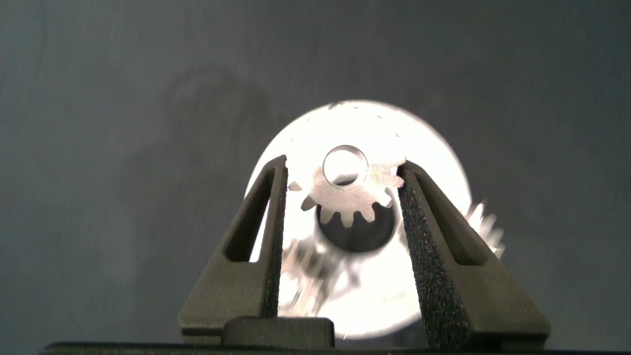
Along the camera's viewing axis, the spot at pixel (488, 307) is 68 millimetres out.
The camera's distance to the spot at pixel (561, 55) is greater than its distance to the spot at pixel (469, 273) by 134 millimetres.
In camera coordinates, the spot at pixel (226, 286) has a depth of 71 millimetres.
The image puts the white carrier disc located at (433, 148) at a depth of 191 millimetres.
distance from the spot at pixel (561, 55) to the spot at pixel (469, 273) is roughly 211 millimetres
